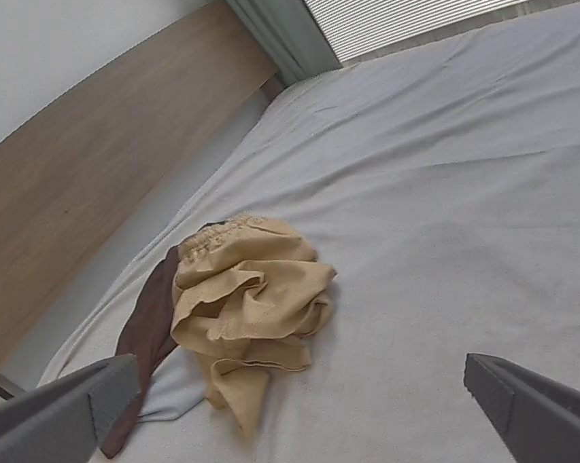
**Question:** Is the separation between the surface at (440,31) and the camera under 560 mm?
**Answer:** No

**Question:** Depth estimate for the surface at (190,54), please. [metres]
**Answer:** 1.13 m

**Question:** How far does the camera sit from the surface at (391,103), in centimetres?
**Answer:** 81 cm

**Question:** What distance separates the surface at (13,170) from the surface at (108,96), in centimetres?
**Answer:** 35 cm

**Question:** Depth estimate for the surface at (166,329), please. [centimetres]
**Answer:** 57 cm

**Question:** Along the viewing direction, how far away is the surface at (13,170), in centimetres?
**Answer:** 77 cm

